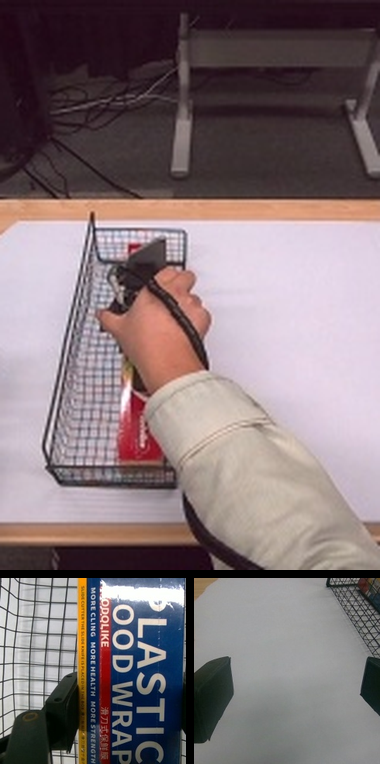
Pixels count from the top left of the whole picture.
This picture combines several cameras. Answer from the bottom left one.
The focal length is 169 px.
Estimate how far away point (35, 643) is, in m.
0.143
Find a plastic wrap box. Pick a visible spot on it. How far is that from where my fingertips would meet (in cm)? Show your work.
Where the fingertips would meet: at (126, 680), depth ≈ 11.2 cm
Plastic wrap box: at (135, 667), depth ≈ 7.0 cm
Forward = object depth - fingertip depth = 7.0 - 11.2 = -4.2 cm
Right of the fingertips ≈ 0.0 cm
Down from the fingertips ≈ -0.8 cm
Straight-line distance = √(forward² + right² + down²) = √((-4.2)² + 0.0² + (-0.8)²) = 4.3 cm
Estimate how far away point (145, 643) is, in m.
0.069
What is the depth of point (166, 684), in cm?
7.0
